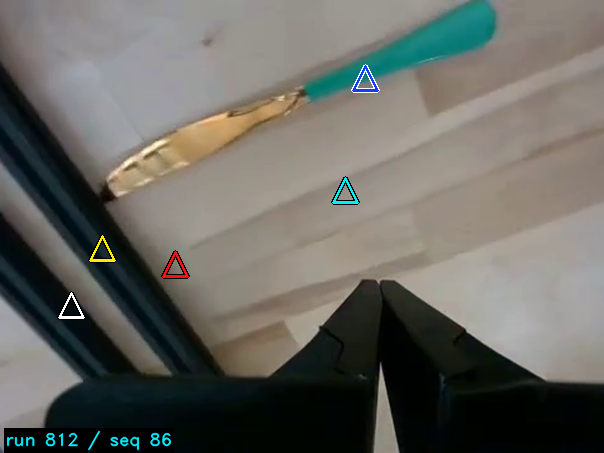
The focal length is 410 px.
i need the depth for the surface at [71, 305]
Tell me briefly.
The camera depth at the surface at [71, 305] is 27 centimeters.
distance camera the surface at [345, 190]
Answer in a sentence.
In camera coordinates, the surface at [345, 190] has a depth of 24 centimeters.
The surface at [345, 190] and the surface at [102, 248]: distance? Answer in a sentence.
A straight line from the surface at [345, 190] to the surface at [102, 248] would be 14 centimeters long.
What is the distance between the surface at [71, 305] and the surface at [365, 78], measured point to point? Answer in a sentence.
The distance from the surface at [71, 305] to the surface at [365, 78] is 23 centimeters.
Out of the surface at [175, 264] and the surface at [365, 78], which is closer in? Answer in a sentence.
Weighing the surface at [175, 264] against the surface at [365, 78] for camera distance, the nearer is the surface at [365, 78].
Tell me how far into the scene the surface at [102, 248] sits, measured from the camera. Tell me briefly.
The depth of the surface at [102, 248] is 24 centimeters.
